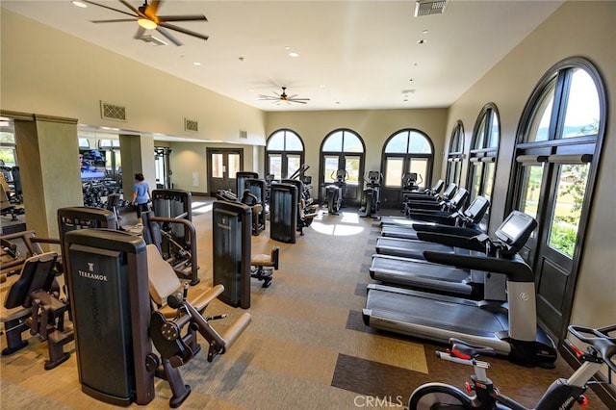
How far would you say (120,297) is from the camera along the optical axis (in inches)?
75.7

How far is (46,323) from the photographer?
250 centimetres

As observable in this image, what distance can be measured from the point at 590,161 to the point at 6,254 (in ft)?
20.3

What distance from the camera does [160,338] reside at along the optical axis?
1.95 meters

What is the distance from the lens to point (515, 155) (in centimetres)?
433

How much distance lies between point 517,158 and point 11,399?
6.20 metres

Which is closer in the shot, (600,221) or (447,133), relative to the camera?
(600,221)

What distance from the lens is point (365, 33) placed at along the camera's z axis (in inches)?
169

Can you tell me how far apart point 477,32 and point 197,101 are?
6.91 metres

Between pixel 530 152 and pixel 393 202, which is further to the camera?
pixel 393 202

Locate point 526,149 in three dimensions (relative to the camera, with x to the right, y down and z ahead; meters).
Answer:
(3.20, -0.81, 4.12)

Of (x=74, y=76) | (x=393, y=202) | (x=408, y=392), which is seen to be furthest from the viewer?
(x=393, y=202)

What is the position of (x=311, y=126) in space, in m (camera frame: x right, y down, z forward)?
(0.14, -3.26, 11.67)

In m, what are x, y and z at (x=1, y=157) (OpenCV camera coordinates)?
(-11.82, -1.84, 10.83)

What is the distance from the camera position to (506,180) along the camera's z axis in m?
4.58

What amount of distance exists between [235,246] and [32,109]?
159 inches

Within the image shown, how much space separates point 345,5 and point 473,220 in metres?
3.62

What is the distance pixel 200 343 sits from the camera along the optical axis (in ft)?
9.61

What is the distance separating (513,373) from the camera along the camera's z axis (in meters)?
2.58

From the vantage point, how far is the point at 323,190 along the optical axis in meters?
11.5

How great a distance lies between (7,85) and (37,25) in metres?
1.07

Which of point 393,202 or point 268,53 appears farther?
point 393,202

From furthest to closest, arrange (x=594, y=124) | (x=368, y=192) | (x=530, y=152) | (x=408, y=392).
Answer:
(x=368, y=192), (x=530, y=152), (x=594, y=124), (x=408, y=392)
